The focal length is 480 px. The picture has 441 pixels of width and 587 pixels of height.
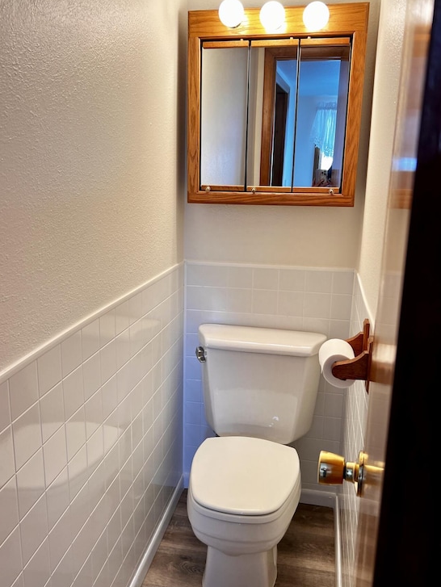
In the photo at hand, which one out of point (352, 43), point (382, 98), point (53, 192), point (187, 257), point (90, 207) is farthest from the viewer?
point (187, 257)

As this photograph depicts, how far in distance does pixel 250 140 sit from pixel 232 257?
0.49 meters

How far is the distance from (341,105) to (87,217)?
1152mm

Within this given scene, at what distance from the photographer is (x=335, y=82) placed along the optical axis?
5.98 ft

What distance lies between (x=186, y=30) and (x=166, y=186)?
66cm

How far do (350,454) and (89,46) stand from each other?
146 centimetres

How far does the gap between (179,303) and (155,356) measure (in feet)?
1.21

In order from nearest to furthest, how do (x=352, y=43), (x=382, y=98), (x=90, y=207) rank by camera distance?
(x=90, y=207)
(x=382, y=98)
(x=352, y=43)

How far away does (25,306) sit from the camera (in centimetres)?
94

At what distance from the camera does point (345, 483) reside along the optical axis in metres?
1.52

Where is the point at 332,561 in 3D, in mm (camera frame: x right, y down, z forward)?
(436, 1046, 1892)

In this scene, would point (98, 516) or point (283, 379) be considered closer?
point (98, 516)

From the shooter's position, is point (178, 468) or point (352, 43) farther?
point (178, 468)

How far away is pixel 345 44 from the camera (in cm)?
177

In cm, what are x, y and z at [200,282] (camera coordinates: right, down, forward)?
(-9, -5, 214)

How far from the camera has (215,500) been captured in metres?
1.55

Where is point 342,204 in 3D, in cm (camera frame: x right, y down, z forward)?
(47, -35, 188)

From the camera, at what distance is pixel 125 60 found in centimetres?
134

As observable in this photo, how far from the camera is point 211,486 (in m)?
1.61

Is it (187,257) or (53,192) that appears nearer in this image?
(53,192)

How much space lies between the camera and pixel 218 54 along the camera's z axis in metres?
1.87

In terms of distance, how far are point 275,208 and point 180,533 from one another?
1.42 m

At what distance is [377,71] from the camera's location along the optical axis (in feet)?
5.49
